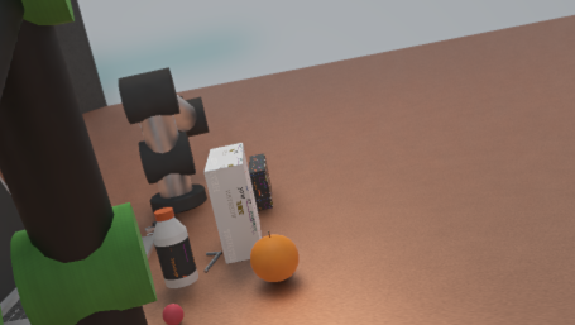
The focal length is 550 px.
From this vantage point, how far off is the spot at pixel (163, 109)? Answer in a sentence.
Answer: The distance between the lens and the spot at pixel (163, 109) is 47.7 in.
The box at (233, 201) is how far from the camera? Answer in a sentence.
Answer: From where the picture was taken, the box at (233, 201) is about 35.3 in away.
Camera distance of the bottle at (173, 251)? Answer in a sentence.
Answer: The depth of the bottle at (173, 251) is 33.2 in.
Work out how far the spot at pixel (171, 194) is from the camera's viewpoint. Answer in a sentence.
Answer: Seen from the camera, the spot at pixel (171, 194) lies at a depth of 51.1 in.
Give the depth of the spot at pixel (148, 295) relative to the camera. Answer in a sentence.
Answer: The camera depth at the spot at pixel (148, 295) is 20.7 in.
